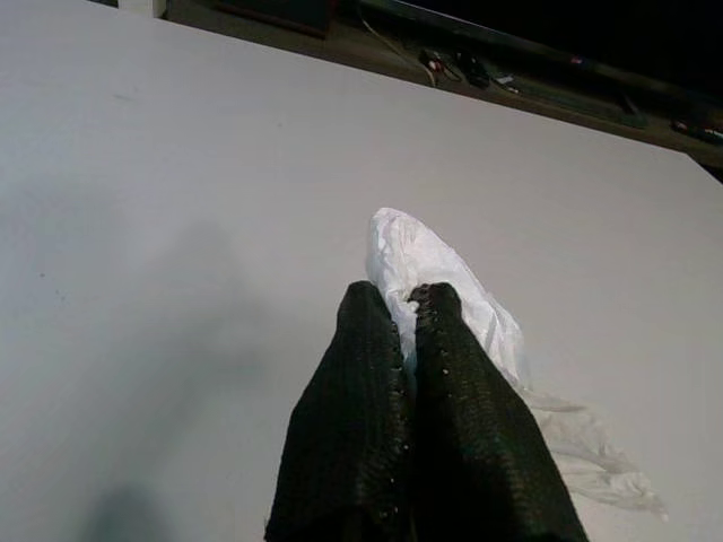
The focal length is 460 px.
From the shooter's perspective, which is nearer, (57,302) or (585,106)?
(57,302)

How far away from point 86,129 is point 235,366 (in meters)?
0.213

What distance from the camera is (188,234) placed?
0.263 m

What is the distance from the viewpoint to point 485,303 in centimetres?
11.5

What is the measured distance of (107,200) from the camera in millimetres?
264

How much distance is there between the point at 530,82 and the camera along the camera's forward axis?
1034mm

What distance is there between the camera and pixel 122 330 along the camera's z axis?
20.8 centimetres

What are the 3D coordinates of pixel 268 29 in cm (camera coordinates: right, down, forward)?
(-18.3, -45.5, 86.7)

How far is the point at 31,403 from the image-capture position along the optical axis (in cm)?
17.5

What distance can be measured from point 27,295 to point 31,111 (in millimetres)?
166

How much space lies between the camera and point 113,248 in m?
0.240

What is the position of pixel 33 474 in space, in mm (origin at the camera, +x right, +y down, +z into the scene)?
(-116, 73, 159)

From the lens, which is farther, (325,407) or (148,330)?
(148,330)

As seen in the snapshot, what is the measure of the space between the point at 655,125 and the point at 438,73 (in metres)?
0.583

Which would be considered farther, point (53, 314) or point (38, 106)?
point (38, 106)

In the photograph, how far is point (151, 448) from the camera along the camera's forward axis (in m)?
0.174

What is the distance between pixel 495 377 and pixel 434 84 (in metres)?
0.936

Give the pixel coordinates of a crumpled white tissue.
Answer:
[435, 277]
